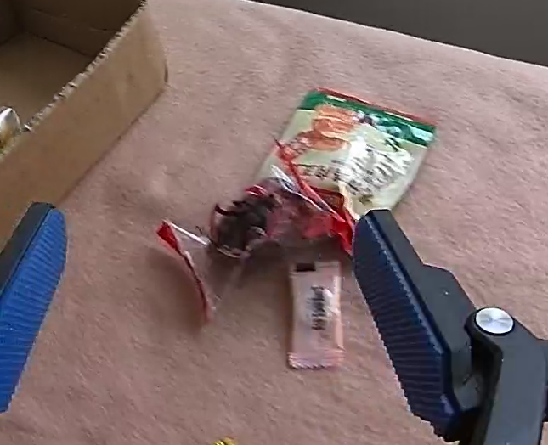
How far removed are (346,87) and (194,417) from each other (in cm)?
20.3

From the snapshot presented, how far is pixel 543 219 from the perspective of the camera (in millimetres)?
243

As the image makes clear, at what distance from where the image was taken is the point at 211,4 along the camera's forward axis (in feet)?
1.202

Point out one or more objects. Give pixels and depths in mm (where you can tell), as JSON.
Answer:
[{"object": "green-and-red bag", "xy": [360, 151], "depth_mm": 265}, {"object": "open cardboard box", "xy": [110, 87], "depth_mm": 262}, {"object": "pink stick", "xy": [318, 312], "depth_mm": 231}, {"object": "clear red-trimmed packet", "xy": [254, 223]}]

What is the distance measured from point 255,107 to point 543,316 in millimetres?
198

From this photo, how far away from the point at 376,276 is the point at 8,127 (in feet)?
0.775

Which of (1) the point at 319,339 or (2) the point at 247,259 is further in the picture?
(2) the point at 247,259

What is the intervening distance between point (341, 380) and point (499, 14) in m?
0.656

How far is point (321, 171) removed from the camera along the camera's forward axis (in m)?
0.258

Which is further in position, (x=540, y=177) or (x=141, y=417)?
(x=540, y=177)

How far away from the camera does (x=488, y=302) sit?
0.225m

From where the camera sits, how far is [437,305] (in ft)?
0.295

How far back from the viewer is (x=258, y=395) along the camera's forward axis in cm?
21.7

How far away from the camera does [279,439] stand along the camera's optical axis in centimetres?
20.6

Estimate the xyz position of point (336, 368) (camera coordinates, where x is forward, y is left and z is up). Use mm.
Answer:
(221, -27, -64)

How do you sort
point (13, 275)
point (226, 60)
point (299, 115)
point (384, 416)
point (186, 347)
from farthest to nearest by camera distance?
point (226, 60) → point (299, 115) → point (186, 347) → point (384, 416) → point (13, 275)

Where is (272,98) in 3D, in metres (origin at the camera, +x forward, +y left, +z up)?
(0.306, 0.001, 0.073)

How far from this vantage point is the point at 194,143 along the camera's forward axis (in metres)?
0.292
